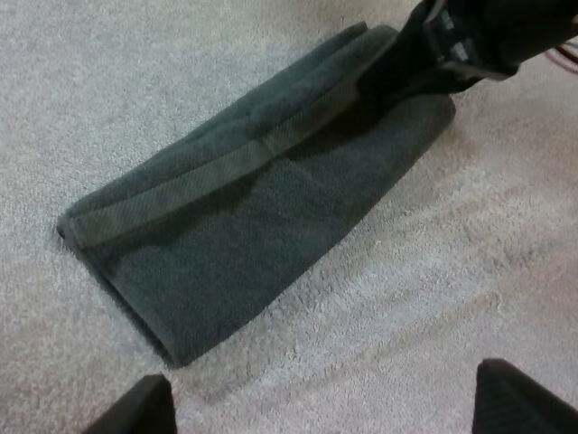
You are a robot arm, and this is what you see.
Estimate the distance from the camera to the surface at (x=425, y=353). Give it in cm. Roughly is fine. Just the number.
41

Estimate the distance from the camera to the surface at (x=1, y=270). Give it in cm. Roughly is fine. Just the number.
34

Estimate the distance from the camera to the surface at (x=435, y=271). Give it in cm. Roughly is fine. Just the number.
44

